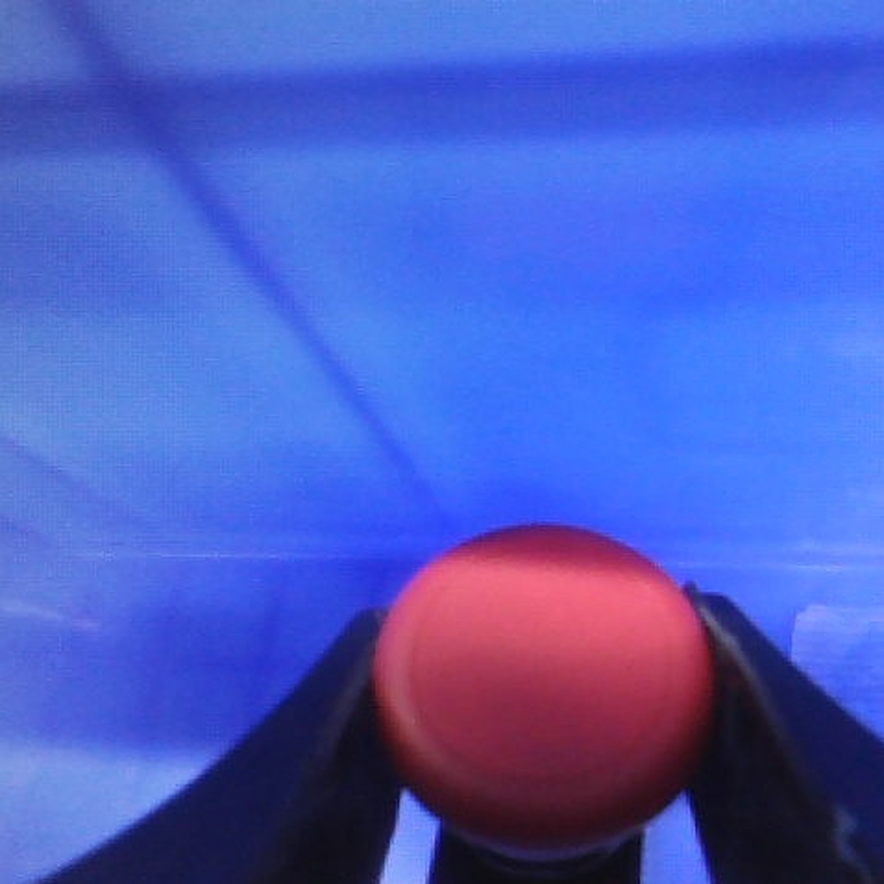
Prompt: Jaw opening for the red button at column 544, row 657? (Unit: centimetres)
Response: About 3.4 centimetres, judging by the image.

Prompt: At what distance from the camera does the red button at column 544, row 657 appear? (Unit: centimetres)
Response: That's 9.0 centimetres.

